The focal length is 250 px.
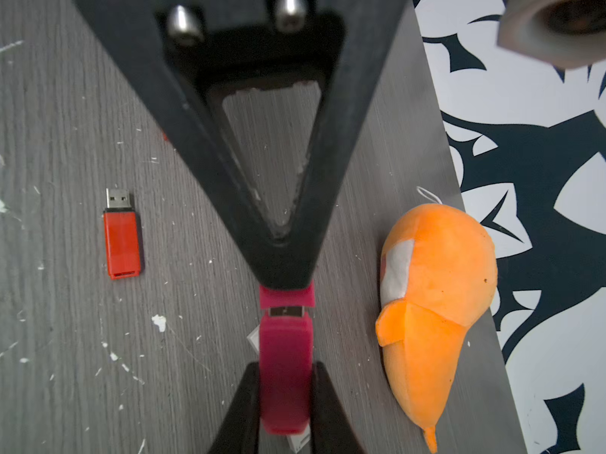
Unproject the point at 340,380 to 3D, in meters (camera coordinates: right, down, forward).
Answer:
(0.033, 0.130, 0.233)

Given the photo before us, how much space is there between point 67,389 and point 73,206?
9.5 cm

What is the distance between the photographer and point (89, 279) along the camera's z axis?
0.143 m

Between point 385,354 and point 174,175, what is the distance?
24.2cm

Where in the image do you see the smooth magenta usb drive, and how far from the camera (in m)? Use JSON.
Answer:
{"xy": [286, 373], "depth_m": 0.085}

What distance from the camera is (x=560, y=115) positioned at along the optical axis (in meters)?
0.418

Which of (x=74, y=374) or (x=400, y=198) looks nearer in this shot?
(x=74, y=374)

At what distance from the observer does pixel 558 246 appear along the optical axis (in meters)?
0.421

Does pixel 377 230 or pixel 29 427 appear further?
pixel 377 230

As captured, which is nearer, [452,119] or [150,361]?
[150,361]

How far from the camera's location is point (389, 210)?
1.119 ft

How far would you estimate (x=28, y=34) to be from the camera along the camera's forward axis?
0.493 ft

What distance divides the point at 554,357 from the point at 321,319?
1.450ft

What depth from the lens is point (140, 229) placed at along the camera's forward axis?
0.165 m

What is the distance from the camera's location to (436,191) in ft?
1.435

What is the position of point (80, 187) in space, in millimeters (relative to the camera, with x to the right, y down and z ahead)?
(-139, -23, 150)

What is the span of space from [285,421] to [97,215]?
0.510 ft

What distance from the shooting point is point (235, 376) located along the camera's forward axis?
0.179m
